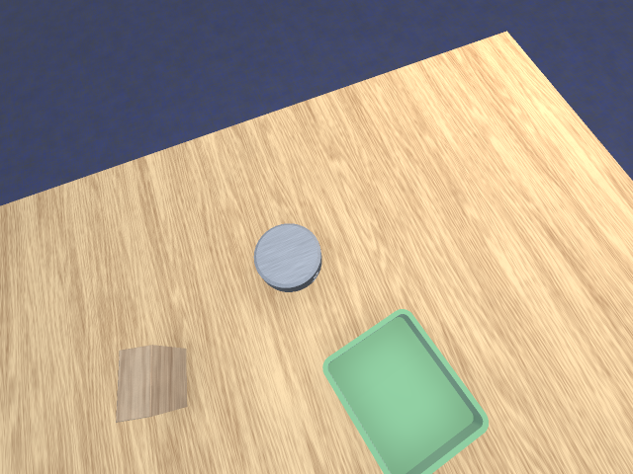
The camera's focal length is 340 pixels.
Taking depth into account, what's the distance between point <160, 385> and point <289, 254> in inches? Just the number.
7.7
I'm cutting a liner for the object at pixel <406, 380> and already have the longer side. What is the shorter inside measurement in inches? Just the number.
4.3
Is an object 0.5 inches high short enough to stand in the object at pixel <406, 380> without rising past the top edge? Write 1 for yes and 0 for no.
1
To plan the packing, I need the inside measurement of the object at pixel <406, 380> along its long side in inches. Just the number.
5.3
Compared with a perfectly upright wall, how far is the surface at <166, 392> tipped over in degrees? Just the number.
0
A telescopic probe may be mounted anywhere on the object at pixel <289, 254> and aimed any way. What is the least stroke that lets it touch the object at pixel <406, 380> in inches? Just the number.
3.4
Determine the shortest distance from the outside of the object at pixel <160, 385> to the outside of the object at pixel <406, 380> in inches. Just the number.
6.5
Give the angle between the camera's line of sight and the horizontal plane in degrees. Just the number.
69
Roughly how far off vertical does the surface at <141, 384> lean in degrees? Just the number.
90
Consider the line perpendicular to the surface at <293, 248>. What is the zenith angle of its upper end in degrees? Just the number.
0
